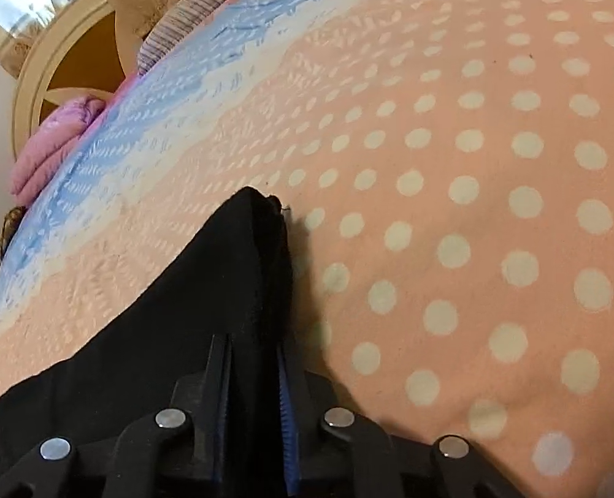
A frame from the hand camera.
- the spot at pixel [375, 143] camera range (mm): 146
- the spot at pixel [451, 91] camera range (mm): 131
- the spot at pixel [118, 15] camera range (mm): 1381
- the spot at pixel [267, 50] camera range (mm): 440
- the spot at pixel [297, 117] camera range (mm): 220
